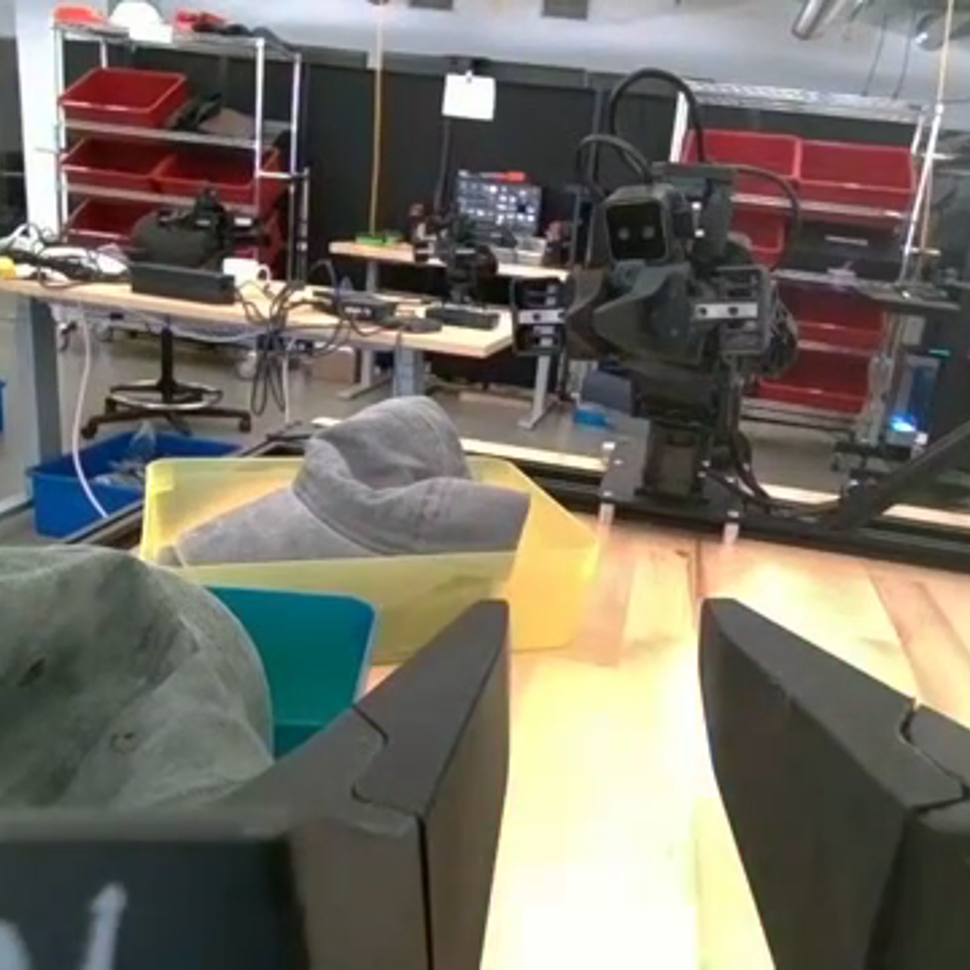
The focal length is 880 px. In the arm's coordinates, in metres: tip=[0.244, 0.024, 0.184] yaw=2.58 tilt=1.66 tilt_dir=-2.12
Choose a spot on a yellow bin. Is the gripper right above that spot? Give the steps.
Yellow bin: pixel (418, 588)
Where the gripper would land: below the picture
Error right in the picture ≈ -0.057 m
Error up in the picture ≈ 0.349 m
Picture right, in the arm's axes = (cos(yaw), sin(yaw)) = (cos(2.58), sin(2.58)) = (-0.846, 0.533)
Picture up, in the arm's axes = (-sin(yaw), cos(yaw)) = (-0.533, -0.846)
Move = error right · picture right + error up · picture up = -0.057 · (-0.846, 0.533) + 0.349 · (-0.533, -0.846) = (-0.138, -0.326) m
New position = tip + move = (0.244, 0.024) + (-0.138, -0.326) = (0.106, -0.302) m
Distance to move = √((-0.138)² + (-0.326)²) = 0.354 m
Lined up (within 0.02 m)? 0.354 ≥ 0.02, so no
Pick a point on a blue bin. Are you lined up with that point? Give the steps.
Blue bin: pixel (311, 629)
Where the gripper would land: below the picture
Error right in the picture ≈ -0.098 m
Error up in the picture ≈ 0.274 m
Picture right, in the arm's axes = (cos(yaw), sin(yaw)) = (cos(2.58), sin(2.58)) = (-0.846, 0.533)
Picture up, in the arm's axes = (-sin(yaw), cos(yaw)) = (-0.533, -0.846)
Move = error right · picture right + error up · picture up = -0.098 · (-0.846, 0.533) + 0.274 · (-0.533, -0.846) = (-0.063, -0.284) m
New position = tip + move = (0.244, 0.024) + (-0.063, -0.284) = (0.181, -0.260) m
Distance to move = √((-0.063)² + (-0.284)²) = 0.291 m
Lined up (within 0.02 m)? 0.291 ≥ 0.02, so no
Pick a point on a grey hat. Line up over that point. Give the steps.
Grey hat: pixel (381, 499)
Where the gripper would land: below the picture
Error right in the picture ≈ -0.086 m
Error up in the picture ≈ 0.373 m
Picture right, in the arm's axes = (cos(yaw), sin(yaw)) = (cos(2.58), sin(2.58)) = (-0.846, 0.533)
Picture up, in the arm's axes = (-sin(yaw), cos(yaw)) = (-0.533, -0.846)
Move = error right · picture right + error up · picture up = -0.086 · (-0.846, 0.533) + 0.373 · (-0.533, -0.846) = (-0.126, -0.361) m
New position = tip + move = (0.244, 0.024) + (-0.126, -0.361) = (0.118, -0.337) m
Distance to move = √((-0.126)² + (-0.361)²) = 0.382 m
Lined up to begin with (within 0.02 m)? 0.382 ≥ 0.02, so no
